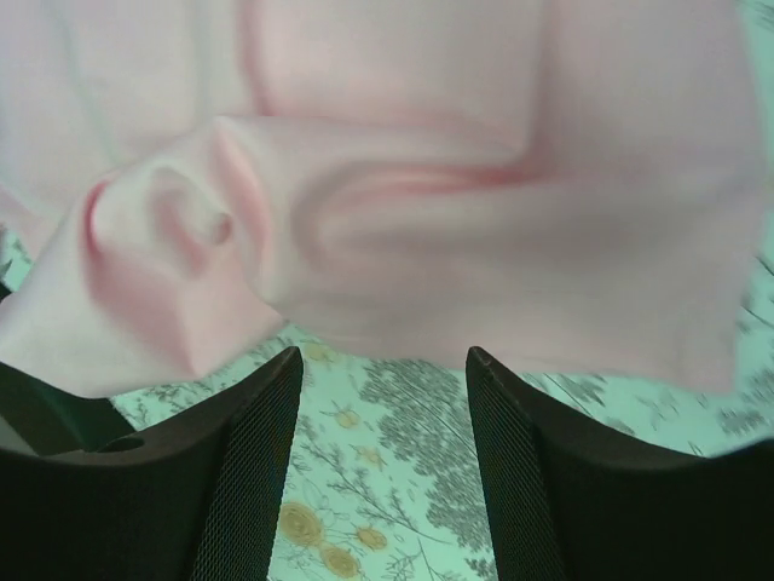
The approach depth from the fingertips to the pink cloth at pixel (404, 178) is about 8.3 cm.
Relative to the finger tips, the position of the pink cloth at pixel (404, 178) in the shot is higher.
